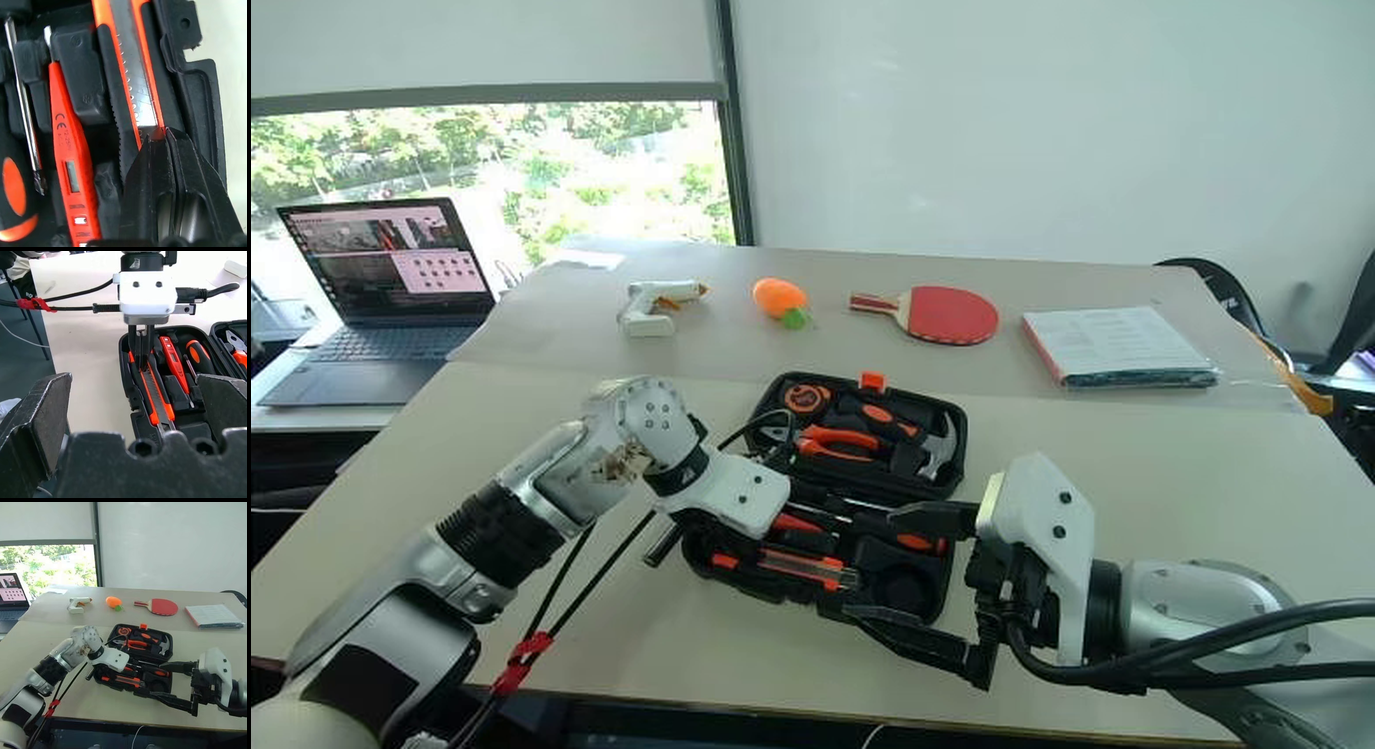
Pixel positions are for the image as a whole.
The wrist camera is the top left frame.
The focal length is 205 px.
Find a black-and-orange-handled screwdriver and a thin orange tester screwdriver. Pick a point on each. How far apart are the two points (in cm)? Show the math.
Black-and-orange-handled screwdriver: pixel (6, 205), depth ~ 9.6 cm
Thin orange tester screwdriver: pixel (68, 164), depth ~ 9.6 cm
Gap in the image plane ~ 3.6 cm
Depth gap = 9.6 - 9.6 = 0.0 cm
Distance = sqrt(gap in the image plane**2 + depth gap**2) = sqrt(3.6**2 + 0.0**2) = 3.6 cm
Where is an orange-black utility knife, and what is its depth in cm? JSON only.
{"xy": [132, 87], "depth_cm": 9.8}
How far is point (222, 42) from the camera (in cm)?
10.9
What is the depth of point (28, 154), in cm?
10.4
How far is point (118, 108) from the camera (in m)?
0.10
